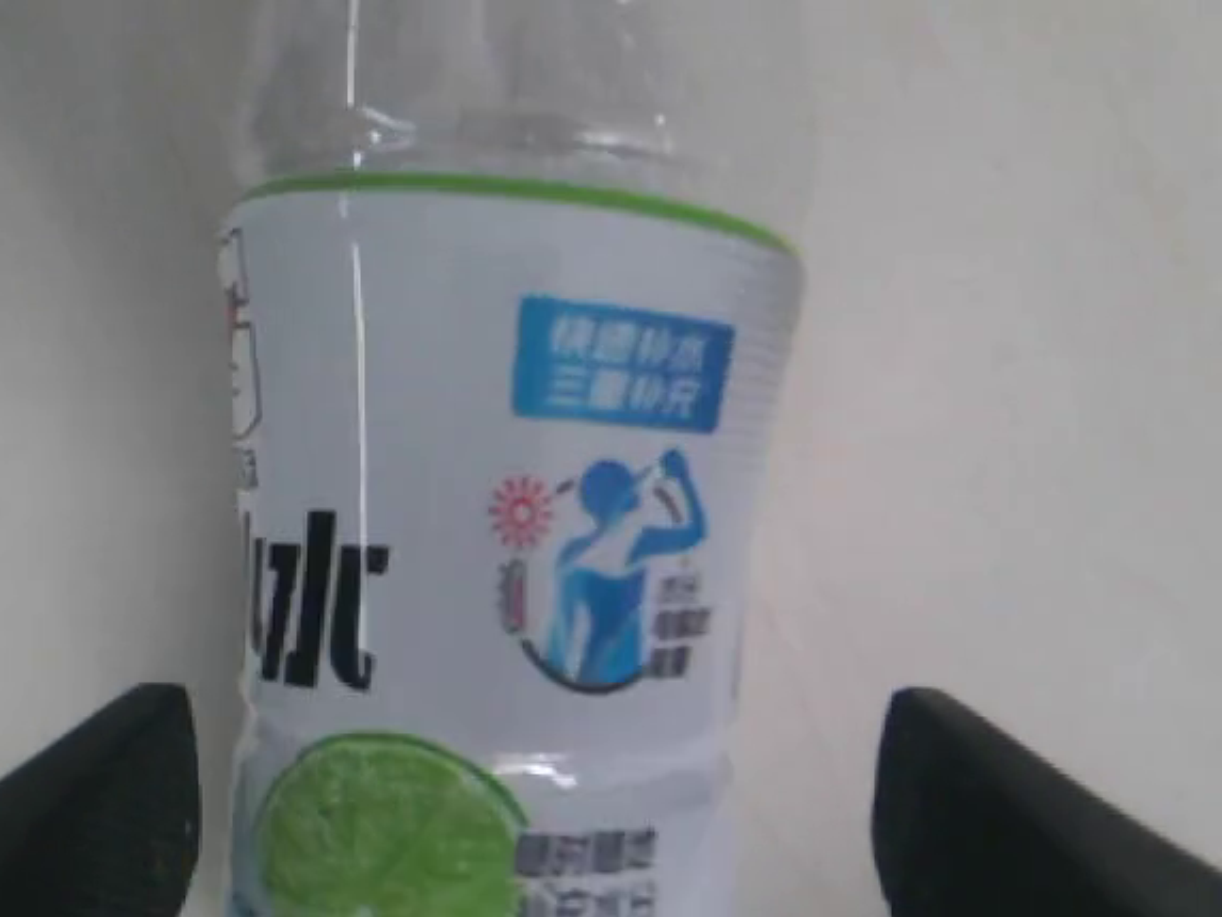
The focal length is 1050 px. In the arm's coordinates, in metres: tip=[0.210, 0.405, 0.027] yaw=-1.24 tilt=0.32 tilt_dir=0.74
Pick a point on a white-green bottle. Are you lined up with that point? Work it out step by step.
White-green bottle: pixel (497, 534)
Where the gripper would land: (531, 750)
Error right in the image ≈ -0.001 m
Error up in the image ≈ 0.027 m
Image right, in the arm's axes = (cos(yaw), sin(yaw)) = (cos(-1.24), sin(-1.24)) = (0.325, -0.946)
Image up, in the arm's axes = (-sin(yaw), cos(yaw)) = (0.946, 0.325)
Move = error right × image right + error up × image up = -0.001 × (0.325, -0.946) + 0.027 × (0.946, 0.325) = (0.025, 0.010) m
Target = tip + move = (0.210, 0.405) + (0.025, 0.010) = (0.235, 0.415) m
Length of the move = √(0.025² + 0.010²) = 0.027 m
Lined up (within 0.02 m)? 0.027 ≥ 0.02, so no
